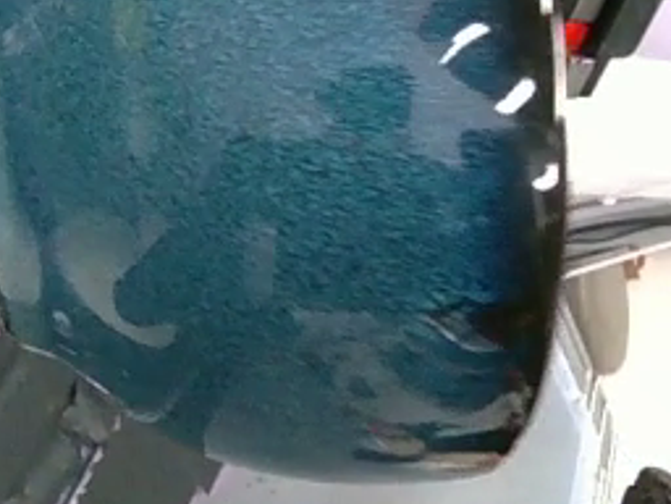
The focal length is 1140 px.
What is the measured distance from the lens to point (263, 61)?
0.407 ft

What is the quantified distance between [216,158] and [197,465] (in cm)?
35.5

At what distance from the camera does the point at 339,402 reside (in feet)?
0.45

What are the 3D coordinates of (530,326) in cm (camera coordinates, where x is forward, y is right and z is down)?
(12.7, 2.2, 0.8)

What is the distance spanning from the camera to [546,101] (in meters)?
0.12

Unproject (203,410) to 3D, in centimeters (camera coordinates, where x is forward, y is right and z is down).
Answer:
(14.6, -1.7, 2.1)

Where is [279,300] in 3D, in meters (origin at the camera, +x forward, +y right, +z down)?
(0.128, -0.006, 0.006)

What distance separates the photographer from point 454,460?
0.470ft

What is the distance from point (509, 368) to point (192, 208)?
4.0 centimetres

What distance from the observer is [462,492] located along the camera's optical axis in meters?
0.71

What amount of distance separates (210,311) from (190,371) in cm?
1.1

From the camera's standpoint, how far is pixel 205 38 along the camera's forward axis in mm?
125

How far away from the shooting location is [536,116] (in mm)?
121

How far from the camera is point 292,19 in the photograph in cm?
12.4

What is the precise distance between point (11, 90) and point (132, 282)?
0.03 metres

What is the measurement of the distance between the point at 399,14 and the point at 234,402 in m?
0.05

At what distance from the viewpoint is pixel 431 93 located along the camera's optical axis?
0.398ft
